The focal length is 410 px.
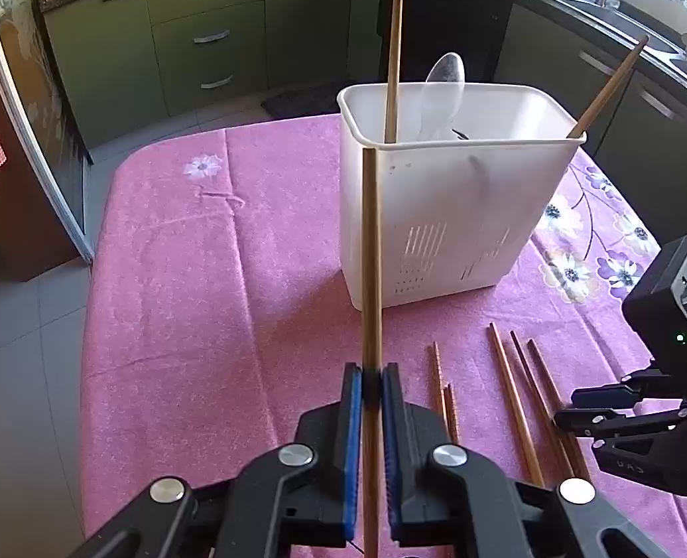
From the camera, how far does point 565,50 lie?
78.8 centimetres

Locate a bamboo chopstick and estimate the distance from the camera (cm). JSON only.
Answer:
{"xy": [371, 266], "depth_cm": 12.0}

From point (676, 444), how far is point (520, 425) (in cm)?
12.8

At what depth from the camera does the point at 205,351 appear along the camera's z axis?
288 millimetres

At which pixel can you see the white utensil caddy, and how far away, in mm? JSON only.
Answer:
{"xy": [451, 213], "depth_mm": 234}

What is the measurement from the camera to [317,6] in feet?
4.847

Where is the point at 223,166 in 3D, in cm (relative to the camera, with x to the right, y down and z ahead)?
(-13.0, -12.0, 41.4)

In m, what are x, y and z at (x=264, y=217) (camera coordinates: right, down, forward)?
(-0.073, -0.056, 0.368)

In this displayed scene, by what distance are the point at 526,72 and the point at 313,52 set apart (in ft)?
3.583

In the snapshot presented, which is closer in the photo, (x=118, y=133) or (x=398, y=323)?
(x=398, y=323)

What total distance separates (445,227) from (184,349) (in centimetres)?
20.6

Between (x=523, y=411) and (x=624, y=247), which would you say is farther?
(x=624, y=247)

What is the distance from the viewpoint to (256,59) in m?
1.573

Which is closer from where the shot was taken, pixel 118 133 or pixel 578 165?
pixel 578 165

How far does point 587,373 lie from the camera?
282 millimetres

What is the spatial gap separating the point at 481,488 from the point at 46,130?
1459 millimetres

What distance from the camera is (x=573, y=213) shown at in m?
0.393

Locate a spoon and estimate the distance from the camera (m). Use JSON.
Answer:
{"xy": [443, 92], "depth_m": 0.227}

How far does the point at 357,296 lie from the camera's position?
296 mm

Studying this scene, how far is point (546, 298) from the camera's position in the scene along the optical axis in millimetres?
325
